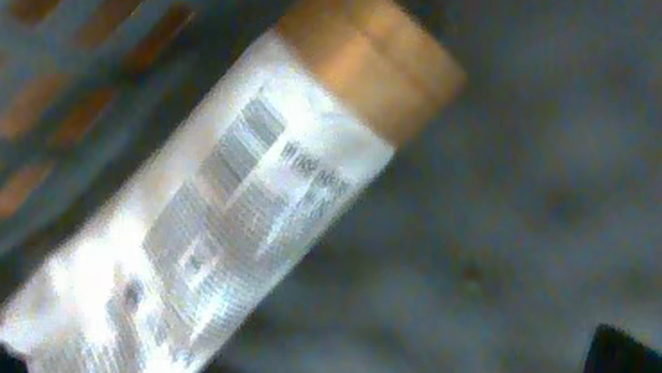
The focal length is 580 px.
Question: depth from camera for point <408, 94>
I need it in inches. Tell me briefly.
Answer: Estimated at 5.7 inches.

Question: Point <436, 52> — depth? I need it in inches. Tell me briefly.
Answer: Around 5.6 inches.

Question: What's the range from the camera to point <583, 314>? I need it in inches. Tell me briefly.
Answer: 6.9 inches, roughly.

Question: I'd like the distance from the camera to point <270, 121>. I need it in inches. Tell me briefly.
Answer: I'd estimate 5.7 inches.

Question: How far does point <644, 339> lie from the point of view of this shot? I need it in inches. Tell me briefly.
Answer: It's 6.7 inches away.

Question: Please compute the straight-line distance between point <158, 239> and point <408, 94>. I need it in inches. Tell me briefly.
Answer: The distance is about 3.1 inches.

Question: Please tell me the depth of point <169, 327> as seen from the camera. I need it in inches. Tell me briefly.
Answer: Maybe 6.4 inches.

